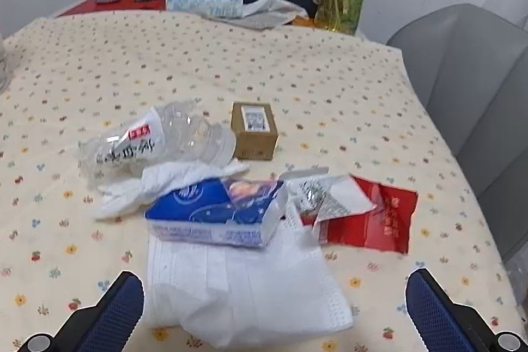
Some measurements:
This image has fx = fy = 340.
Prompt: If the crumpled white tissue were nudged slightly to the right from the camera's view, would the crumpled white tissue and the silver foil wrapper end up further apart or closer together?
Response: closer together

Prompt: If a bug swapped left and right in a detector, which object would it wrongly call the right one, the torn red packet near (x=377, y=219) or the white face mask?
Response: the white face mask

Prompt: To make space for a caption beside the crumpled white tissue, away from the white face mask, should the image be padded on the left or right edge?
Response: left

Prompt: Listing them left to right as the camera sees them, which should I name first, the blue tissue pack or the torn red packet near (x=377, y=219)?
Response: the blue tissue pack

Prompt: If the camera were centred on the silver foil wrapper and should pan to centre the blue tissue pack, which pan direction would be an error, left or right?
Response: right

